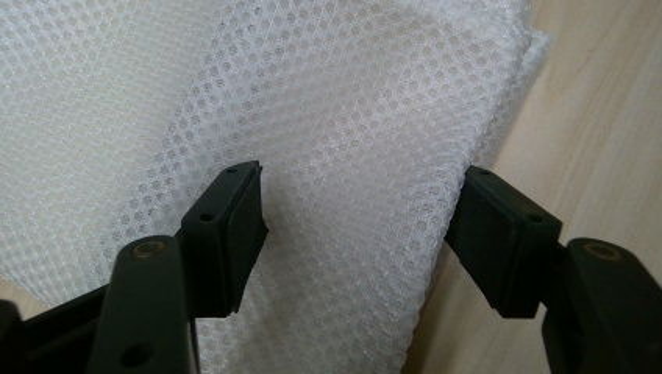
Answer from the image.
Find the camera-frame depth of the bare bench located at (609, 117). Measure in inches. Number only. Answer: 4.6
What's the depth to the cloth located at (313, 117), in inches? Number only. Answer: 4.1
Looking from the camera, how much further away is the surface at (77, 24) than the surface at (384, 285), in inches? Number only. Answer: 1.6
